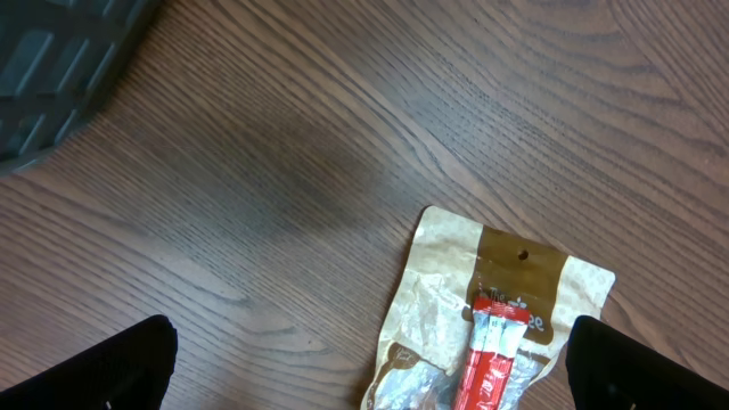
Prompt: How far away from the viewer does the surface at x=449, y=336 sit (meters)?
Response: About 0.249 meters.

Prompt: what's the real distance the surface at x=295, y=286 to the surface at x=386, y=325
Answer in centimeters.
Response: About 6.9 centimeters.

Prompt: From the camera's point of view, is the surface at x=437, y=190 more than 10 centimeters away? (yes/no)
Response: Yes.

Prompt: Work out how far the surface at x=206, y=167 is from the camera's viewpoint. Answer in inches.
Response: About 9.0 inches.

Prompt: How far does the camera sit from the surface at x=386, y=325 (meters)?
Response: About 0.259 meters.

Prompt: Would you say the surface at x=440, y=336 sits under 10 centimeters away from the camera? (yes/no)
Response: No.

